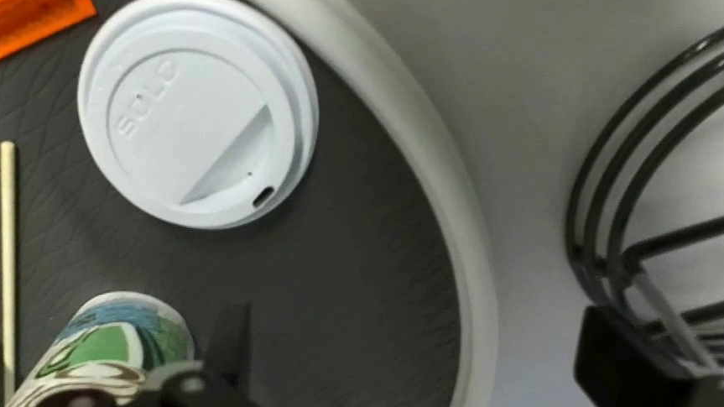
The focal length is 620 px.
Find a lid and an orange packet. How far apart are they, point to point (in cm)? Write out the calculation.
Lid: pixel (198, 105), depth ~ 22.0 cm
Orange packet: pixel (23, 0), depth ~ 22.0 cm
Offset across the image ~ 7.3 cm
Depth offset = 22.0 - 22.0 = 0.0 cm
Total distance = sqrt(offset across the image**2 + depth offset**2) = sqrt(7.3**2 + 0.0**2) = 7.3 cm
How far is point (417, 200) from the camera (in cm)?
26.0
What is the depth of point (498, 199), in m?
0.277
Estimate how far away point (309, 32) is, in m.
0.218
